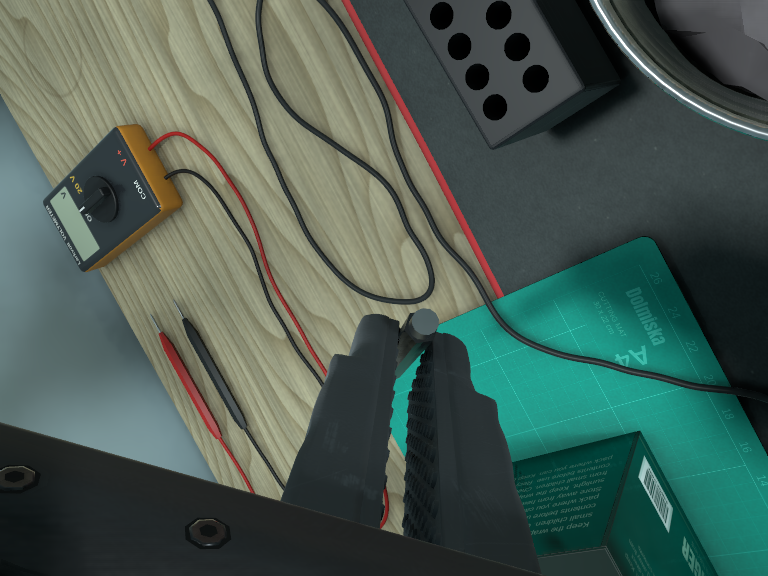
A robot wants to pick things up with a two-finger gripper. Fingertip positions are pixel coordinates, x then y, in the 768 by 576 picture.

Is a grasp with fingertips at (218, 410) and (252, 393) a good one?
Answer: Yes

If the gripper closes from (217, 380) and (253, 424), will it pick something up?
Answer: No

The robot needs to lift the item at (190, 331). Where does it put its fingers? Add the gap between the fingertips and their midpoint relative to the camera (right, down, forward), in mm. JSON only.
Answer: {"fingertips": [[202, 380], [239, 372]], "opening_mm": 46, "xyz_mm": [-134, 73, 507]}

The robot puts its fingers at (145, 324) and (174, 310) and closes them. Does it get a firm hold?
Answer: No

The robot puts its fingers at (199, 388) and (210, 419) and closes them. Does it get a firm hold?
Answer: No

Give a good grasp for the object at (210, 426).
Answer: [[177, 389], [208, 373]]

